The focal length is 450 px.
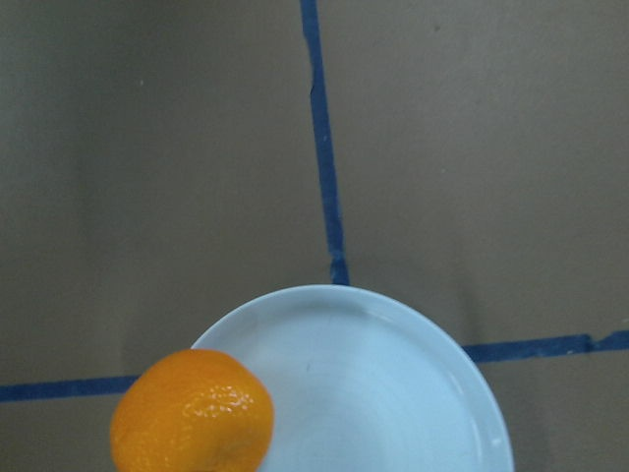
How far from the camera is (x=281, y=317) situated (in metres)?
0.251

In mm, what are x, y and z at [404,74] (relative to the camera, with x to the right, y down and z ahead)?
(53, -95, 270)

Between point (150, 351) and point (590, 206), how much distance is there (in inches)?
10.34

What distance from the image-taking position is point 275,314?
250 mm

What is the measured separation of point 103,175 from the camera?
0.286m

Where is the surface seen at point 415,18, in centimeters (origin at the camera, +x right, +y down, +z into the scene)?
(6.0, -13.0, 27.3)

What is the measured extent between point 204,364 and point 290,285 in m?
0.063

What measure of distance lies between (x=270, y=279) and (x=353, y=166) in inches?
3.23

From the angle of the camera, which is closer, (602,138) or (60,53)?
(602,138)

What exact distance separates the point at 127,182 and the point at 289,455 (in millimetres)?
188

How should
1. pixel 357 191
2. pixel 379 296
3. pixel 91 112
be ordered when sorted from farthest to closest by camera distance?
pixel 91 112 > pixel 357 191 > pixel 379 296

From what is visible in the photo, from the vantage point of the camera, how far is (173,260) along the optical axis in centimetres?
27.4

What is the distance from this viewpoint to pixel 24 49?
304 mm

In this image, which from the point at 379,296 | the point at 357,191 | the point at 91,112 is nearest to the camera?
the point at 379,296

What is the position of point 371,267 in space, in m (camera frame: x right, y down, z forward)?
(0.032, 0.019, 0.259)

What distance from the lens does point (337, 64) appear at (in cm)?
27.6

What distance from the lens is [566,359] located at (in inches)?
9.49

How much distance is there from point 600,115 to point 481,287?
0.385 feet

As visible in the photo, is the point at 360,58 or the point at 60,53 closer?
the point at 360,58

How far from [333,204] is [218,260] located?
0.076m

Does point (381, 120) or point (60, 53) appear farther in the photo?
point (60, 53)

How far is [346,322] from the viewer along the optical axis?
25.1 cm

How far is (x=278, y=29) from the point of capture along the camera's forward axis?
28.3 centimetres
